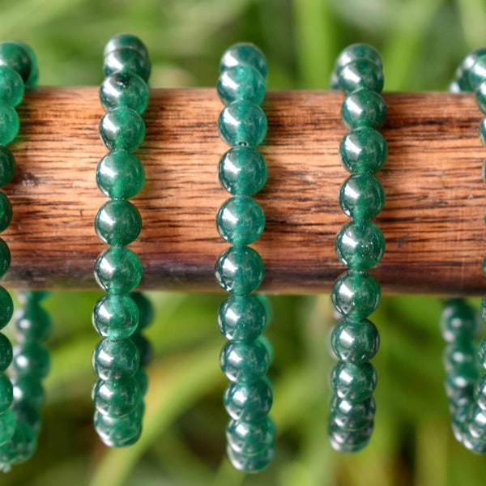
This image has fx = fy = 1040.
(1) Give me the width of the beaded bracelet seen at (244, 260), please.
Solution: ~7 millimetres.
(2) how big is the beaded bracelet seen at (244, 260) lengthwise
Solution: ~69 millimetres.
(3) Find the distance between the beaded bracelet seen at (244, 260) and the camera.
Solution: ~167 millimetres.
